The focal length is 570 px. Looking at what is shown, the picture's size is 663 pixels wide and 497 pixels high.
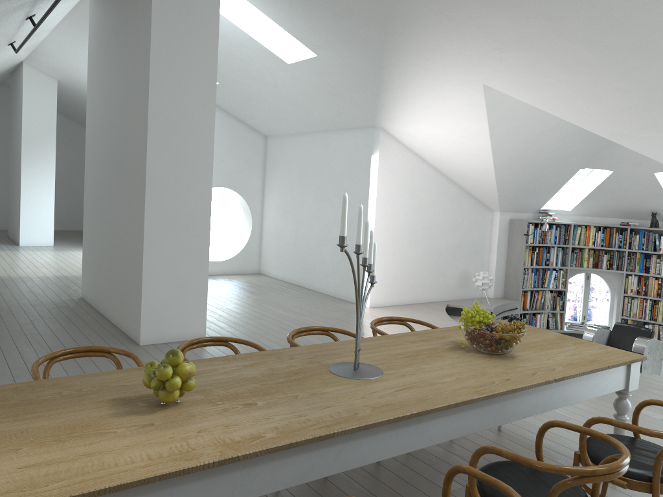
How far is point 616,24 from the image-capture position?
437cm

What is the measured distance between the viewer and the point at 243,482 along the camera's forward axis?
192cm

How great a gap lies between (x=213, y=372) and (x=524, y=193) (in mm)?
7577

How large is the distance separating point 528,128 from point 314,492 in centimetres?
545

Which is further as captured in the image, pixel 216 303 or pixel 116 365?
pixel 216 303

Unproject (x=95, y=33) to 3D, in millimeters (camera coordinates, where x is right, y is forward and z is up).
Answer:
(-3035, 7381, 2539)

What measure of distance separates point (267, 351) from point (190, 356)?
8.95 feet

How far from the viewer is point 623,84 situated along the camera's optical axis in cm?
503

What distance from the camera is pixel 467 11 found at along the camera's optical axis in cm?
493

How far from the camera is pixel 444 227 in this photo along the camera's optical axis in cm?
911

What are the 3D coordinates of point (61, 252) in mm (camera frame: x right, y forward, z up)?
(-5854, 12459, -451)

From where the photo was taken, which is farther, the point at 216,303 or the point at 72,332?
the point at 216,303

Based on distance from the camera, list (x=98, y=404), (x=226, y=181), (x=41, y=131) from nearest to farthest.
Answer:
(x=98, y=404) < (x=226, y=181) < (x=41, y=131)

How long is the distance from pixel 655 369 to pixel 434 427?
22.0ft

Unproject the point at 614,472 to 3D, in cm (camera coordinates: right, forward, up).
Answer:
(104, 211, -89)

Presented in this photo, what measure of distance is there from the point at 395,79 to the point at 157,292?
3547 millimetres

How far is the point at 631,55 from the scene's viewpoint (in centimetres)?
463

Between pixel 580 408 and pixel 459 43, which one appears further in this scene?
pixel 459 43

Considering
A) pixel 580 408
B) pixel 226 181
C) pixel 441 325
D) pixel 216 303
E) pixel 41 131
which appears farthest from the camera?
pixel 41 131

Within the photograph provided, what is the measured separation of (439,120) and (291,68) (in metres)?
2.04

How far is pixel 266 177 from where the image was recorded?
35.7ft

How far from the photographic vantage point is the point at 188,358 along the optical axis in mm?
5447

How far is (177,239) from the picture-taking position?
233 inches
